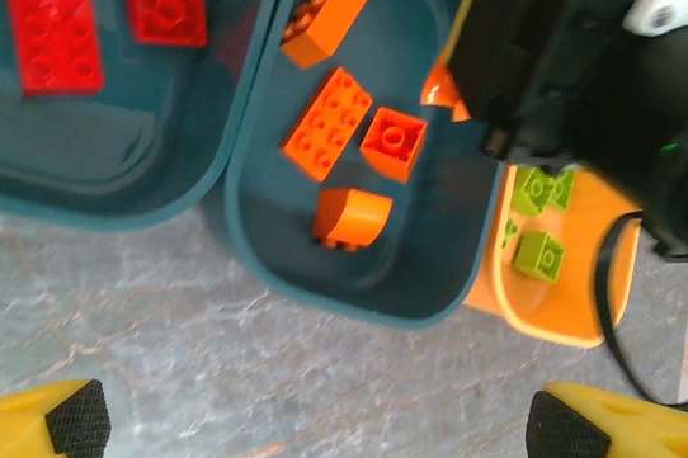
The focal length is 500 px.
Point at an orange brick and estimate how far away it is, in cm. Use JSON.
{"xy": [324, 18], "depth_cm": 26.8}
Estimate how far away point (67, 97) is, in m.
0.231
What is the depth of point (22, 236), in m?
0.226
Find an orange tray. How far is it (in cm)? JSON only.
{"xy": [552, 312], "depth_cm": 40.0}
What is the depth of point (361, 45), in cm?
31.9
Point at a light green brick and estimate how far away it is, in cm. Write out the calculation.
Pixel: (538, 259)
Edges: (533, 276), (547, 233)
Span in pixels = √((547 - 533)² + (276 - 233)²) = 45 px
Real span ≈ 3.6 cm
Depth = focal length · real span / span in pixels = 500 · 3.6 / 45 = 40.0 cm
